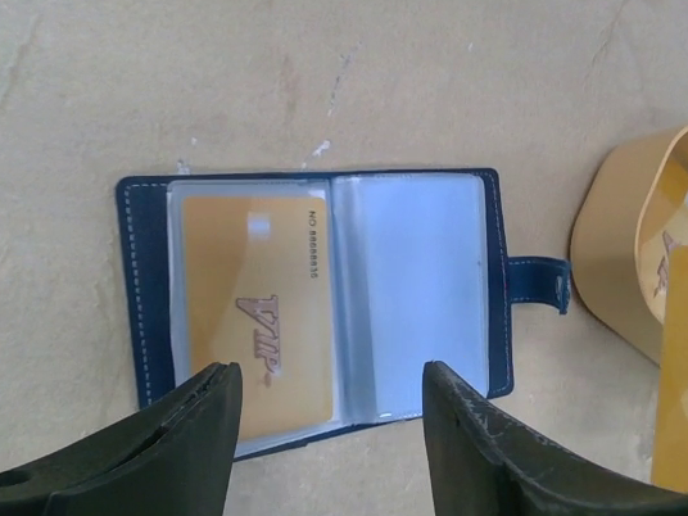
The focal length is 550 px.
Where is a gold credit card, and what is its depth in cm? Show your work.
Pixel: (257, 276)
Edges: (252, 197), (266, 434)
Apparent span = sqrt((266 - 252)**2 + (434 - 197)**2) = 237 px
True span ~ 8.4 cm
Distance = focal length * true span / apparent span = 550 * 8.4 / 237 = 19.5 cm
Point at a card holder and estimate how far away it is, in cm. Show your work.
Pixel: (385, 279)
Edges: (131, 318), (564, 305)
Apparent span = sqrt((564 - 131)**2 + (318 - 305)**2) = 433 px
True span ~ 17.0 cm
Distance = focal length * true span / apparent span = 550 * 17.0 / 433 = 21.6 cm
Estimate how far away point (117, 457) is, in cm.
8.0
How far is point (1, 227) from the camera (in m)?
0.17
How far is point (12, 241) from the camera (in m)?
0.17
